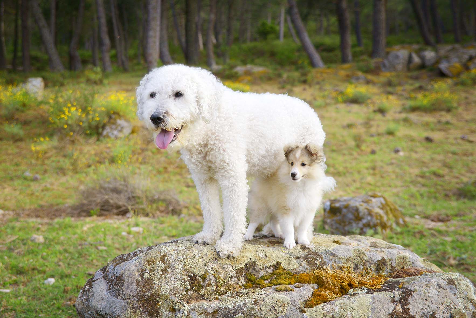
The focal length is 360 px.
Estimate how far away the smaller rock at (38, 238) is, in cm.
560.9
